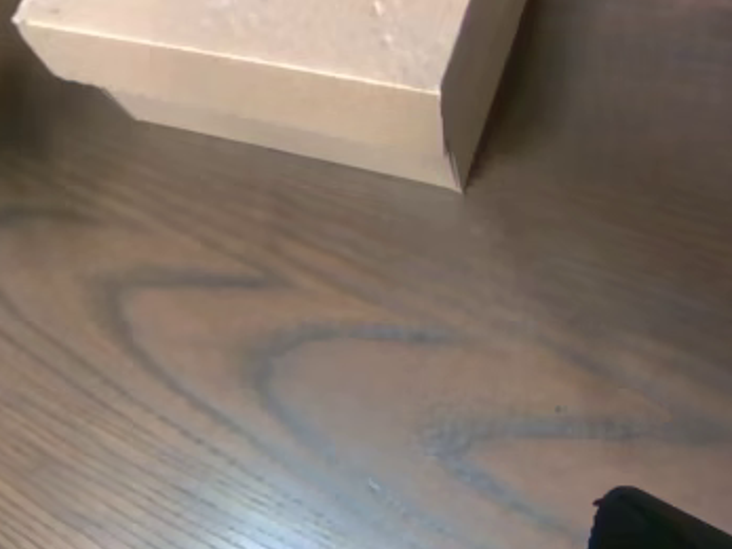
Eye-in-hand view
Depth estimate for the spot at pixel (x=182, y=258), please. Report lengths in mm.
around 350 millimeters
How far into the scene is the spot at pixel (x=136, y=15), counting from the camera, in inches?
around 10.5 inches
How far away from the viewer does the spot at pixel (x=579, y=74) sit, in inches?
around 13.2 inches
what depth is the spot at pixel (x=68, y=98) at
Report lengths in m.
around 0.394 meters
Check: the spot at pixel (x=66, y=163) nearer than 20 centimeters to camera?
no
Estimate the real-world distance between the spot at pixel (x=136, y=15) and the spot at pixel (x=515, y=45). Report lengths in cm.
around 18.1 centimeters
